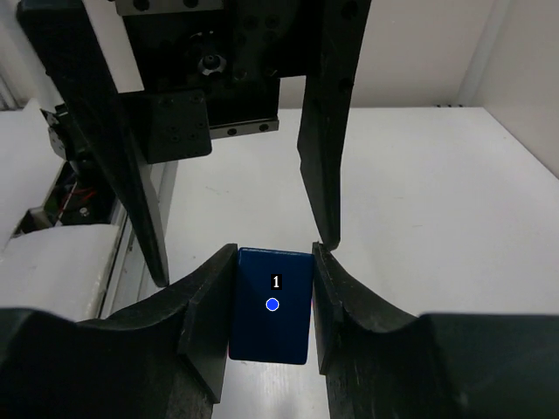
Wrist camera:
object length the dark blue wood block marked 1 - 0.041 meters
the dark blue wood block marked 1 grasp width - 0.029 meters
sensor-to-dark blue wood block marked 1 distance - 0.128 meters
